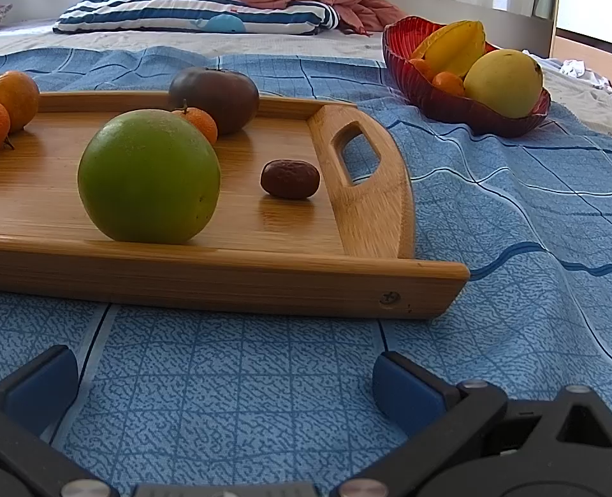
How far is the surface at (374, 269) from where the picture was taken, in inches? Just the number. 6.9
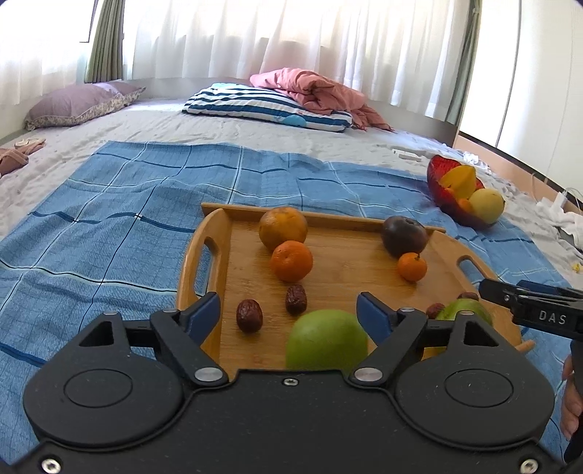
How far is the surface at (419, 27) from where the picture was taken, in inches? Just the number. 49.3
